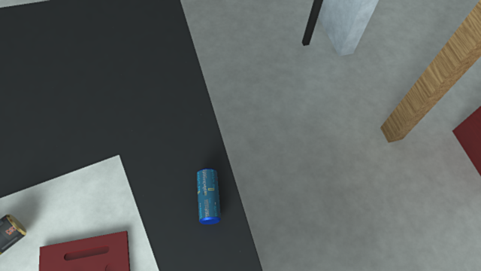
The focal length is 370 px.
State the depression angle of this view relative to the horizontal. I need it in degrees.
61
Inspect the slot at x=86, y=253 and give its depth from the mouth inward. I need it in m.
0.006
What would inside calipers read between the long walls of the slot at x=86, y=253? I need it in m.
0.018
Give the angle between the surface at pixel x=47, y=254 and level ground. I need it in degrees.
0
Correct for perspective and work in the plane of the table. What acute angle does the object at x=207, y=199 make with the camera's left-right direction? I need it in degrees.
84
